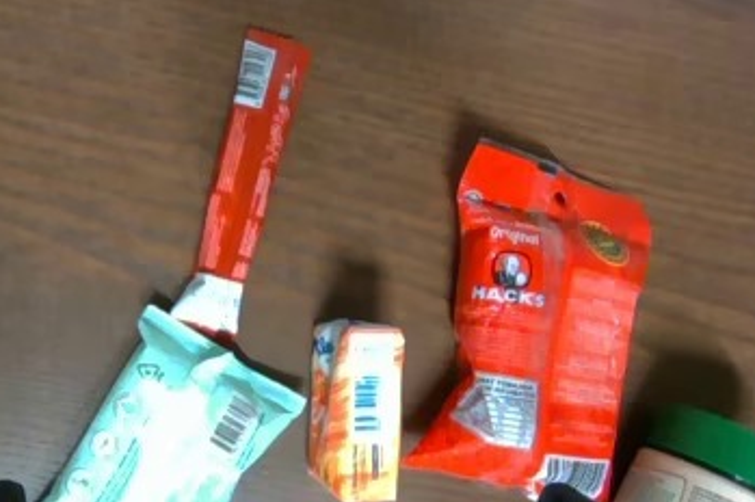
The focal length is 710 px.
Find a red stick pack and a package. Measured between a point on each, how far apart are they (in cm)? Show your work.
Red stick pack: at (275, 59), depth: about 34.3 cm
Package: at (554, 230), depth: about 32.9 cm
Difference across the image: about 15.6 cm
Depth difference = 34.3 - 32.9 = 1.4 cm
Total distance = sqrt(difference across the image^2 + depth difference^2) = sqrt(15.6^2 + 1.4^2) = 15.7 cm
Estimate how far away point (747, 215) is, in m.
0.38
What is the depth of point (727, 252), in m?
0.38
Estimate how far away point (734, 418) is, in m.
0.37
